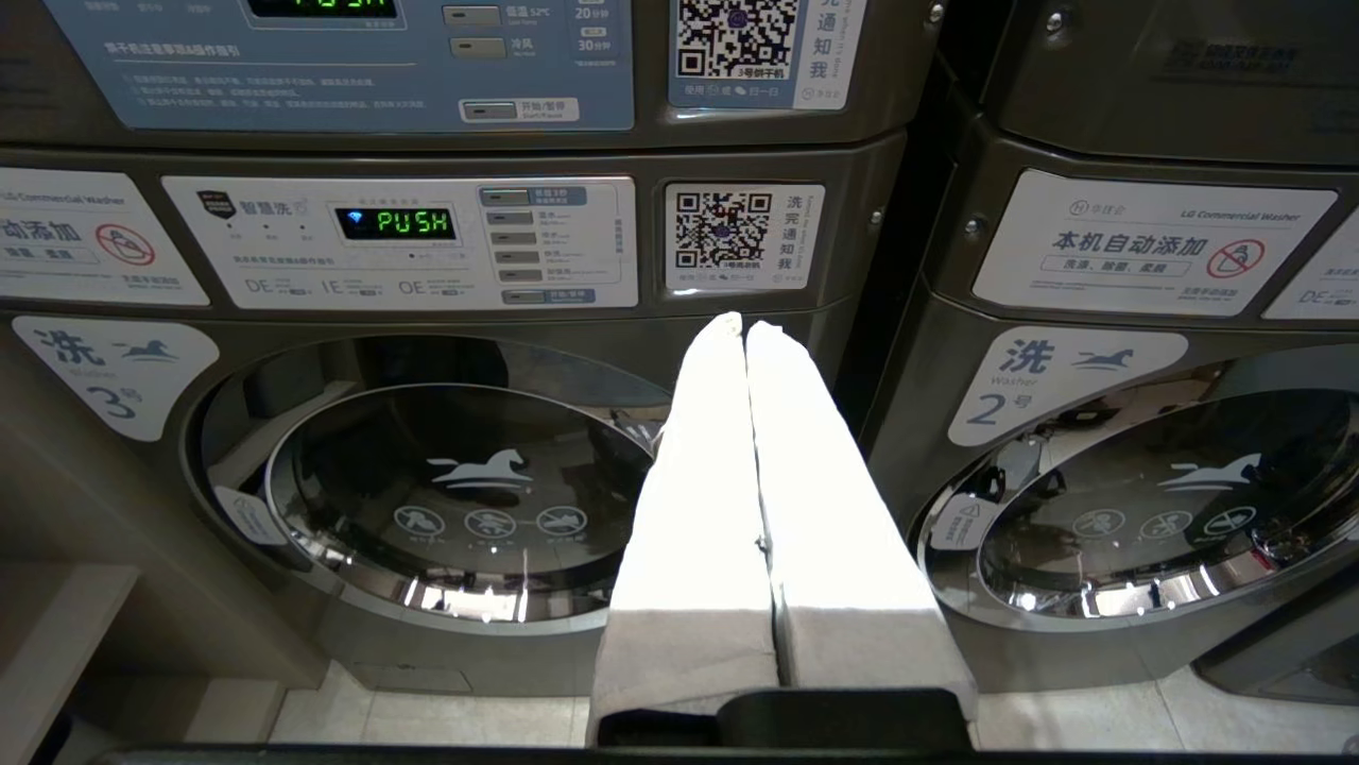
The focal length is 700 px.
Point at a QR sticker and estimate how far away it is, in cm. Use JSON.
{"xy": [734, 33], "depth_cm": 36.4}
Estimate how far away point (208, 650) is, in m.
1.036
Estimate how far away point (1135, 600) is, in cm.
89.4
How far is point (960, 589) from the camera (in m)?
0.840
